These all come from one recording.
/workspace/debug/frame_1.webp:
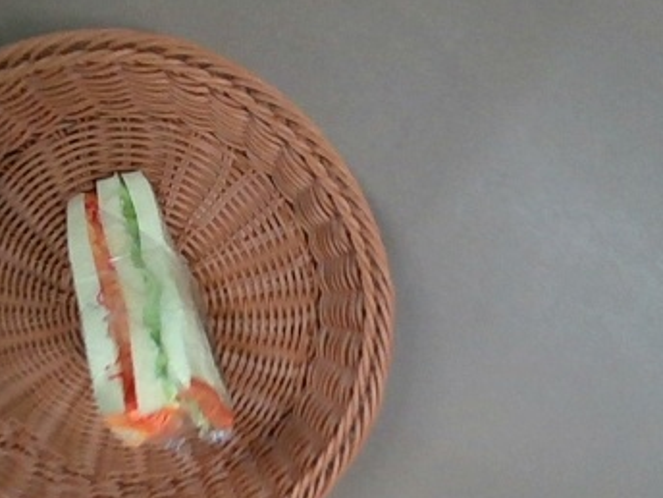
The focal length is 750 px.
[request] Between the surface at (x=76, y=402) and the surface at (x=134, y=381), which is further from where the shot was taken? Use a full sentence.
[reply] Out of the surface at (x=134, y=381) and the surface at (x=76, y=402), the one further from the camera is the surface at (x=76, y=402).
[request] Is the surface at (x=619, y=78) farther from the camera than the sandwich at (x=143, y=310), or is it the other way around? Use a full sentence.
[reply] Between the surface at (x=619, y=78) and the sandwich at (x=143, y=310), the one lying at greater depth is the surface at (x=619, y=78).
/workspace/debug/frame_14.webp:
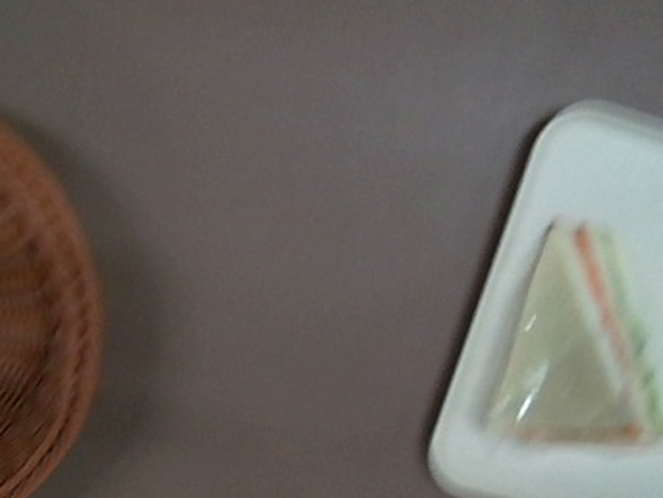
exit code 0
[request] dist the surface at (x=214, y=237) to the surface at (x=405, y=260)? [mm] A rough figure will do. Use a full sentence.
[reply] The surface at (x=214, y=237) and the surface at (x=405, y=260) sit about 125 mm from each other.
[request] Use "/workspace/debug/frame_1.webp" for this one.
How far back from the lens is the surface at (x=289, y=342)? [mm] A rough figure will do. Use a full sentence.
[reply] The image puts the surface at (x=289, y=342) at a depth of 429 mm.
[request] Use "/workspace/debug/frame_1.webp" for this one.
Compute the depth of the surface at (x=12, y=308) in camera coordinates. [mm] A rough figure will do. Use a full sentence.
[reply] The z-distance from the camera to the surface at (x=12, y=308) is 417 mm.
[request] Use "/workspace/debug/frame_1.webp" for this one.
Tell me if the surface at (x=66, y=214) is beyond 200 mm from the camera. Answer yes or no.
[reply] yes
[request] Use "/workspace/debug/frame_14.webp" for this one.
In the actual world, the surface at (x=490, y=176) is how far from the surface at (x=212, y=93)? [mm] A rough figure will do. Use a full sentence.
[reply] The real-world distance between the surface at (x=490, y=176) and the surface at (x=212, y=93) is approximately 184 mm.
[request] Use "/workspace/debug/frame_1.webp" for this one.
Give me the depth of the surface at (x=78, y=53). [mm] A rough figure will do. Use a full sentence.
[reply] The distance between the camera and the surface at (x=78, y=53) comes out to 379 mm.
